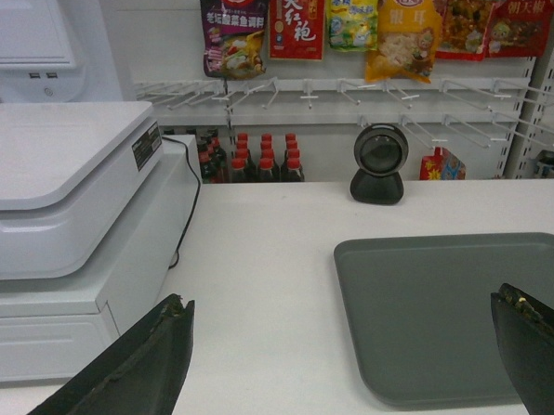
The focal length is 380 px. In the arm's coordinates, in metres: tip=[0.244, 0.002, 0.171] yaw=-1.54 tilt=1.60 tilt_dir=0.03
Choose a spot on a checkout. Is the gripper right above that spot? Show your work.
Checkout: pixel (270, 267)
Spot straight below the gripper: below the image
Error right in the image ≈ -0.052 m
Error up in the image ≈ 0.338 m
Image right, in the arm's axes = (cos(yaw), sin(yaw)) = (cos(-1.54), sin(-1.54)) = (0.031, -1.000)
Image up, in the arm's axes = (-sin(yaw), cos(yaw)) = (1.000, 0.031)
Move = error right · image right + error up · image up = -0.052 · (0.031, -1.000) + 0.338 · (1.000, 0.031) = (0.336, 0.062) m
Goal = tip + move = (0.244, 0.002) + (0.336, 0.062) = (0.580, 0.064) m
Distance to move = √(0.336² + 0.062²) = 0.342 m
Lined up (within 0.02 m)? 0.342 ≥ 0.02, so no
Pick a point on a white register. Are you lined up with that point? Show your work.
White register: pixel (75, 183)
Spot straight below the gripper: below the image
Error right in the image ≈ -0.192 m
Error up in the image ≈ 0.202 m
Image right, in the arm's axes = (cos(yaw), sin(yaw)) = (cos(-1.54), sin(-1.54)) = (0.031, -1.000)
Image up, in the arm's axes = (-sin(yaw), cos(yaw)) = (1.000, 0.031)
Move = error right · image right + error up · image up = -0.192 · (0.031, -1.000) + 0.202 · (1.000, 0.031) = (0.196, 0.198) m
Goal = tip + move = (0.244, 0.002) + (0.196, 0.198) = (0.440, 0.200) m
Distance to move = √(0.196² + 0.198²) = 0.279 m
Lined up (within 0.02 m)? 0.279 ≥ 0.02, so no
